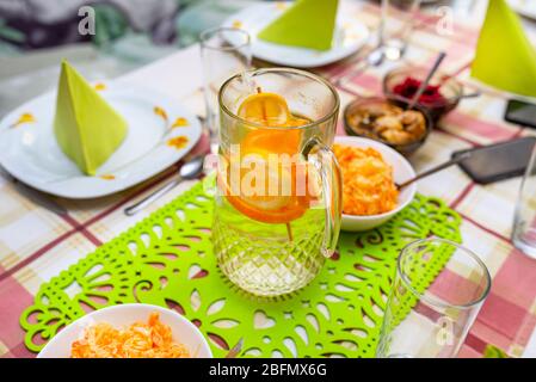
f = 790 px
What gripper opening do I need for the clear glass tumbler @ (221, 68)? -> About 5.2 centimetres.
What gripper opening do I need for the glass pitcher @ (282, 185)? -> About 10.5 centimetres.
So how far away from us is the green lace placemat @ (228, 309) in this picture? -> About 70.9 centimetres.
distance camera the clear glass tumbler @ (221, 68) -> About 89.7 centimetres.
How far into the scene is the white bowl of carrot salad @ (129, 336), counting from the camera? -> About 64.2 centimetres.
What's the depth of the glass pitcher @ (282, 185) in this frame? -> About 65.4 centimetres.
